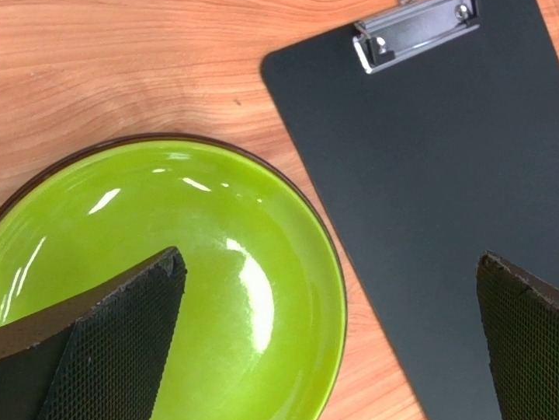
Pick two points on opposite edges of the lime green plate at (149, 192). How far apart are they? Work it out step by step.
Real size ≈ 15.4 cm
Edges: (17, 192), (325, 401)
Apparent size = √((325 − 17)² + (401 − 192)²) = 372 px
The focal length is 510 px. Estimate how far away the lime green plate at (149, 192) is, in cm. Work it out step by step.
Depth = focal length × real size ÷ apparent size = 510 × 15.4 ÷ 372 = 21.1 cm
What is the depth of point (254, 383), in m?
0.231
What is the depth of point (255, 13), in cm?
25.6
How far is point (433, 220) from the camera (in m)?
0.297
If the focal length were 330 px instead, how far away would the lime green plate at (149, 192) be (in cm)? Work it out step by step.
Depth = focal length × real size ÷ apparent size = 330 × 15.4 ÷ 372 = 13.7 cm
